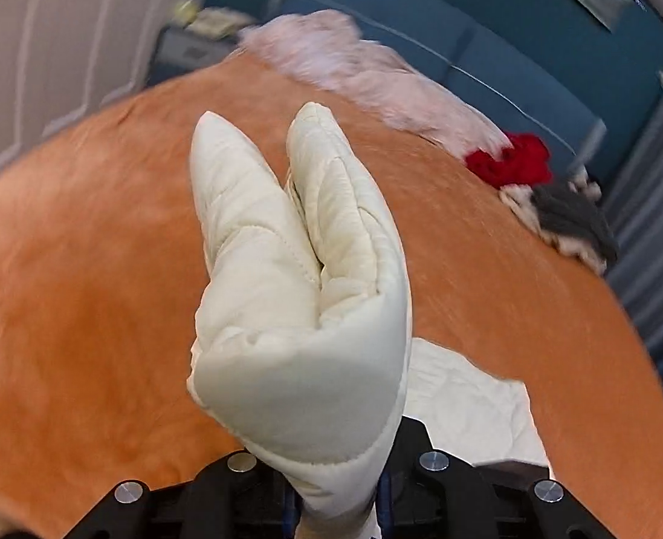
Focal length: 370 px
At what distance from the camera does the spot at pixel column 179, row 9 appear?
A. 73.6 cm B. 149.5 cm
B
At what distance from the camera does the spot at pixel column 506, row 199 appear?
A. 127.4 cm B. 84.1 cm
A
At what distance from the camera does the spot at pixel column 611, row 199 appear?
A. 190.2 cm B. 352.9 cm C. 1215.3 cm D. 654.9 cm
A
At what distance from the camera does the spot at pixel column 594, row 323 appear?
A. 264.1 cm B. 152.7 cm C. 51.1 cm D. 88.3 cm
D
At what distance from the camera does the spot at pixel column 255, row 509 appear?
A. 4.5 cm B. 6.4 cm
B
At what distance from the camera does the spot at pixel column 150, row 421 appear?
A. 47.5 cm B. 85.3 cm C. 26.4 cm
C
